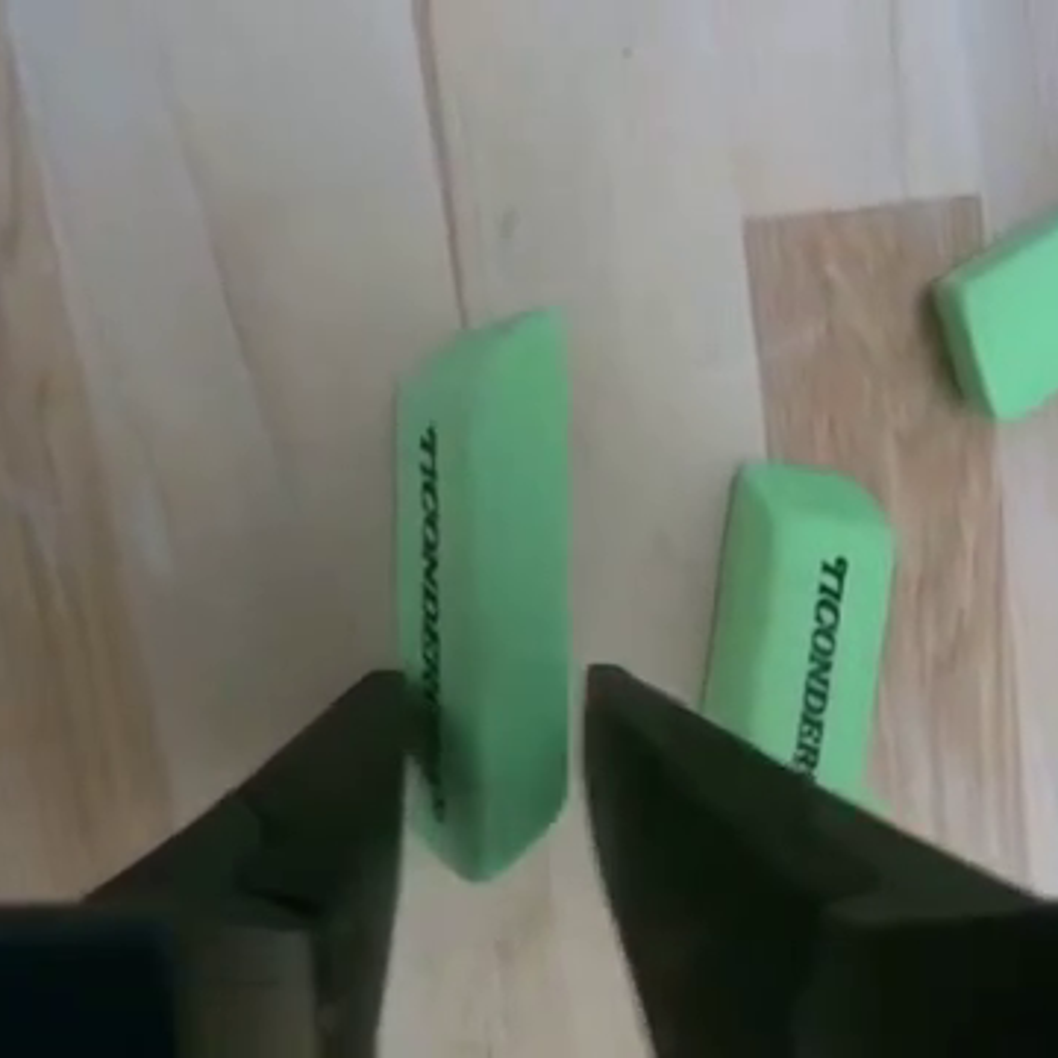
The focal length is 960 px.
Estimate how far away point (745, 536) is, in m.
0.127
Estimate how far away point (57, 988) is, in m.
0.035
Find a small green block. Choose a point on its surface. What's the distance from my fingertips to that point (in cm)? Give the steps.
Where the fingertips would meet: pixel (502, 703), depth ≈ 11.0 cm
Small green block: pixel (797, 650), depth ≈ 12.5 cm
Ahead = object depth − fingertip depth = 12.5 − 11.0 = 1.5 cm
Right of the fingertips ≈ 4.0 cm
Down from the fingertips ≈ -0.4 cm
Straight-line distance = √(ahead² + right² + down²) = √(1.5² + 4.0² + (-0.4)²) = 4.3 cm
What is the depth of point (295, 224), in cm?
10.5
